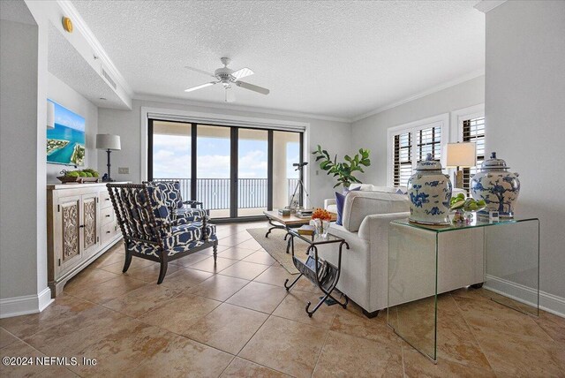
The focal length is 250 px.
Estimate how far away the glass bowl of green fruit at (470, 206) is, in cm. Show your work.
Edges: (450, 206), (485, 206)
Real span ≈ 26.1 cm
Apparent span = 485 - 450 = 35 px
Distance = focal length * real span / apparent span = 250 * 26.1 / 35 = 186.4 cm
